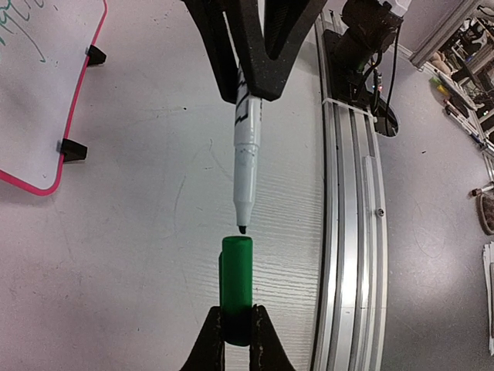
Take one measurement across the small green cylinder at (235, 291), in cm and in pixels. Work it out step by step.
Real span: about 1.1 cm
Opposite edges: (220, 291), (252, 291)
Apparent span = 252 - 220 = 32 px
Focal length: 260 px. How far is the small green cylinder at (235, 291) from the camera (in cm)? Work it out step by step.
Distance = focal length * real span / apparent span = 260 * 1.1 / 32 = 8.9 cm
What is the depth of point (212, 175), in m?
0.294
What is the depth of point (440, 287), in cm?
29.8
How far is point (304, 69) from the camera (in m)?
0.414
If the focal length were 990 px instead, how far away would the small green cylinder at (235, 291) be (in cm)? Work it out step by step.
Distance = focal length * real span / apparent span = 990 * 1.1 / 32 = 34.0 cm
